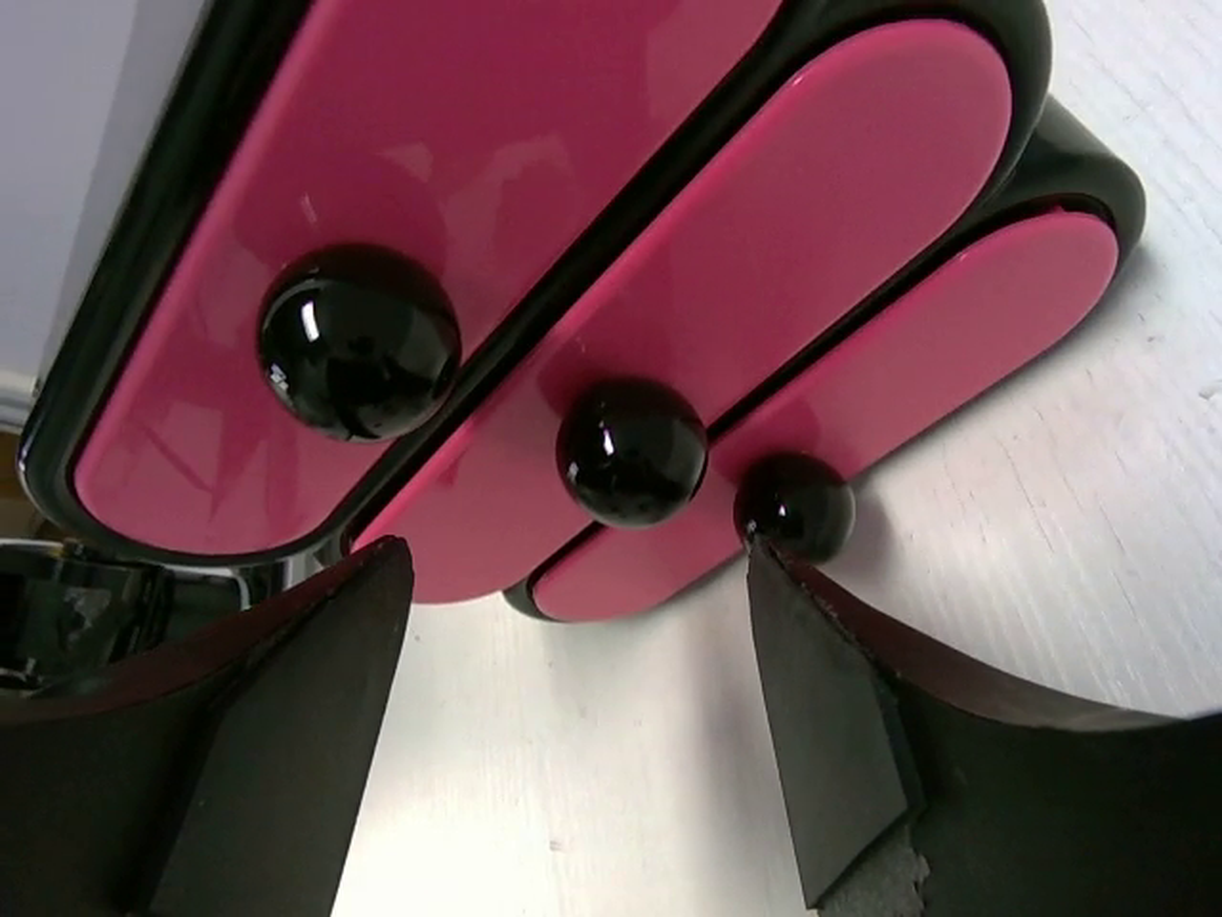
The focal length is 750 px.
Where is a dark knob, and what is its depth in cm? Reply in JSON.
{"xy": [791, 505], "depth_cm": 18.3}
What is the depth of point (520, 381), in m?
0.146
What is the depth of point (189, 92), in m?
0.095
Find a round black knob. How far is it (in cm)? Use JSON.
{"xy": [358, 335], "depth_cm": 10.7}
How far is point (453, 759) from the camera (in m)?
0.327
